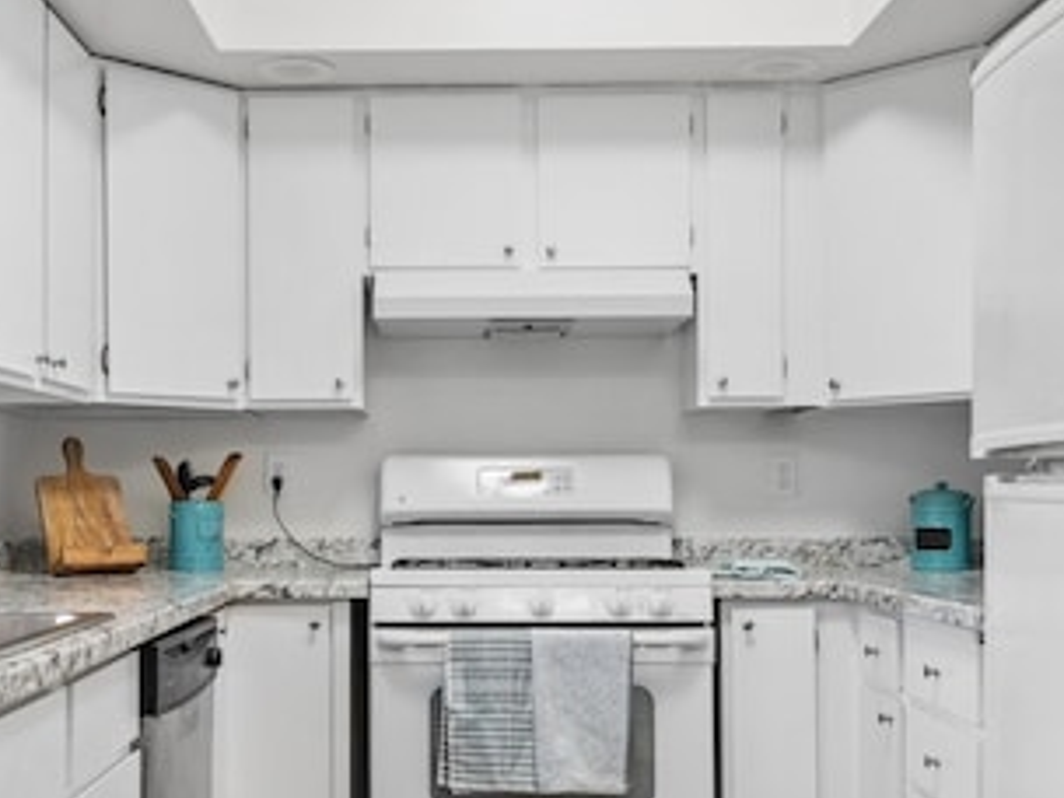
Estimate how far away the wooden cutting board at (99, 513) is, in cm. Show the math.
Opposite edges: (72, 435), (72, 575)
Actual size ≈ 33.9 cm
Size in the image = 575 - 435 = 140 px
Focal length ≈ 1330 px
Distance from the camera = focal length * actual size / size in the image = 1330 * 33.9 / 140 = 322.1 cm
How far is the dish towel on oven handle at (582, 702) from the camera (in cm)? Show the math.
Opposite edges: (581, 629), (581, 796)
Actual size ≈ 36.4 cm
Size in the image = 796 - 629 = 167 px
Distance from the camera = focal length * actual size / size in the image = 1330 * 36.4 / 167 = 289.9 cm
